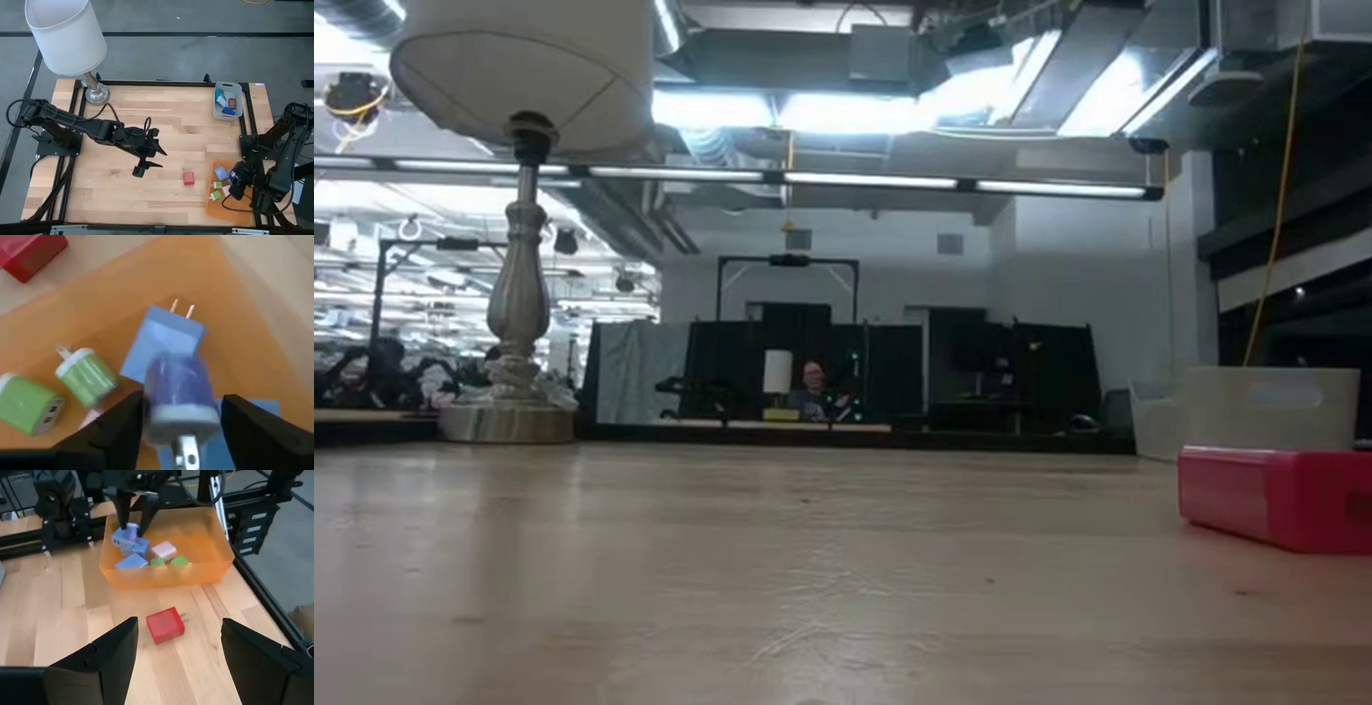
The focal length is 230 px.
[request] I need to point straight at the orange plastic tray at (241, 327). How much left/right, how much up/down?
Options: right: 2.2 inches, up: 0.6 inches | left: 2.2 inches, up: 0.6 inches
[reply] right: 2.2 inches, up: 0.6 inches
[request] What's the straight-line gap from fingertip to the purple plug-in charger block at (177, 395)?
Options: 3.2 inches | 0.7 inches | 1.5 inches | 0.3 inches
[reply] 0.7 inches
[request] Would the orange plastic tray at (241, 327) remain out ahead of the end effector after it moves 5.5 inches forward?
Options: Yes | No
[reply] No
